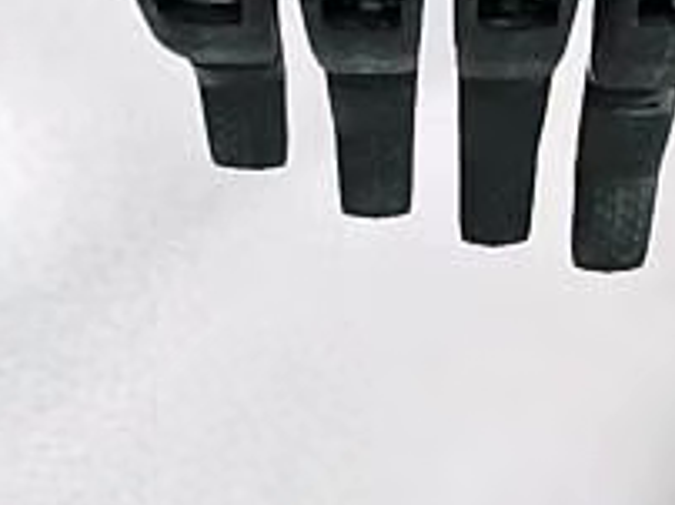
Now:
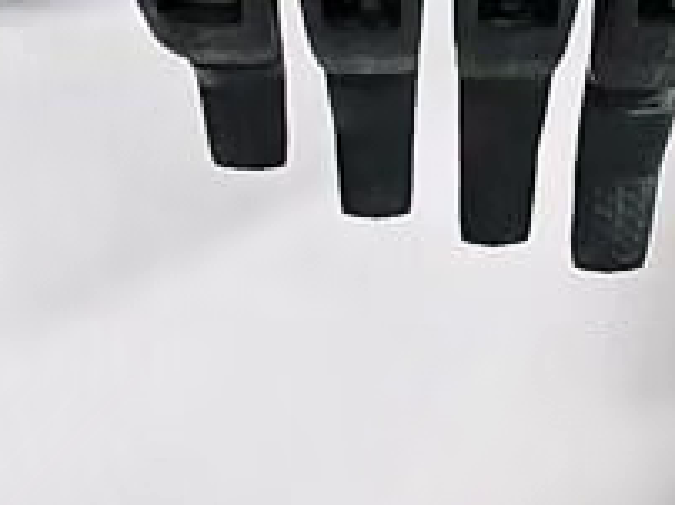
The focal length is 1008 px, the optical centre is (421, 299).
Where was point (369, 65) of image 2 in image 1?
on the gripper
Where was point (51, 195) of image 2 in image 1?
hidden
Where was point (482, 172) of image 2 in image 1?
on the gripper
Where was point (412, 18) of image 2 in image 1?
on the gripper
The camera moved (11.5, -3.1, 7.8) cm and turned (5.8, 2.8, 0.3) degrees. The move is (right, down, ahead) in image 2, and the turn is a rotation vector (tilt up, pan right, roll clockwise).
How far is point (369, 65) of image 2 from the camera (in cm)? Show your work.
Same point in image 1: it moves with the camera, so can't triangulate
Depth ~ 14.6 cm
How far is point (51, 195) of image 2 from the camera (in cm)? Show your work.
Same point in image 1: hidden, so can't triangulate
Depth ~ 86.1 cm
